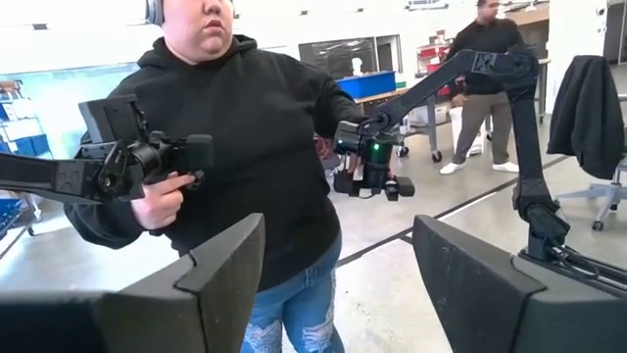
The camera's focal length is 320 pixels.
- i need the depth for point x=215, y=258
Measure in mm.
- Approximately 72 mm.
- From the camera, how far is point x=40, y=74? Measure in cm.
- Approximately 388.1 cm.
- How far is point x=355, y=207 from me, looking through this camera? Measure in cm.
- That's 314.2 cm.
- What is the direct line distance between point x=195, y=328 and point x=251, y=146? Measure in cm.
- 52.6 cm or so.
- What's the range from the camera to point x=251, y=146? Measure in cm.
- Looks like 57.1 cm.
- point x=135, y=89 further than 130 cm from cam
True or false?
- False.
